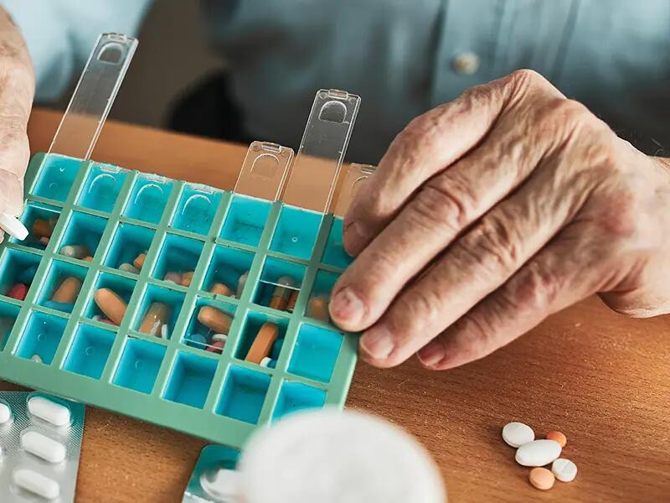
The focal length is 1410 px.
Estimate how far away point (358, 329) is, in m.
0.66
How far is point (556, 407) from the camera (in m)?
0.70
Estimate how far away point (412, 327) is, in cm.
65.3
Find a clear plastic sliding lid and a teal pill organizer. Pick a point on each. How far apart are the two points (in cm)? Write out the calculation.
Clear plastic sliding lid: pixel (93, 95), depth ≈ 79.3 cm
Teal pill organizer: pixel (171, 248), depth ≈ 72.5 cm
Offset in the image plane ≈ 9.6 cm
Depth offset = 79.3 - 72.5 = 6.8 cm
Straight-line distance = √(offset in the image plane² + depth offset²) = √(9.6² + 6.8²) = 11.8 cm
